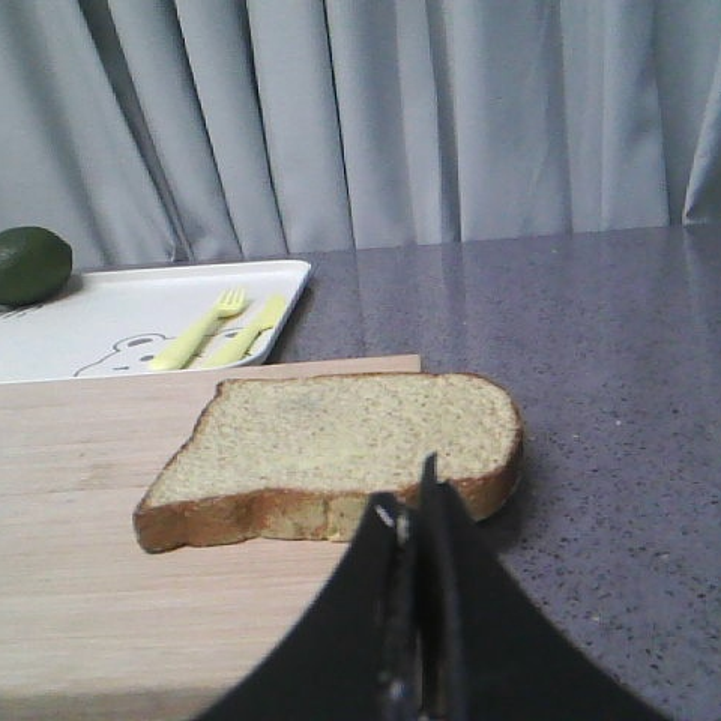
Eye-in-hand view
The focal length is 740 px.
**In this image, is the cutting board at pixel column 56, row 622 less than 7.7 cm from the tips of the fingers?**
no

**If we only count the gripper's forward direction, how far is the bread from the fingertips? Roughly is fine.**
about 16 cm

**What lateral correction lines the TCP up with the bread? Roughly is fine.**
left: 5 cm

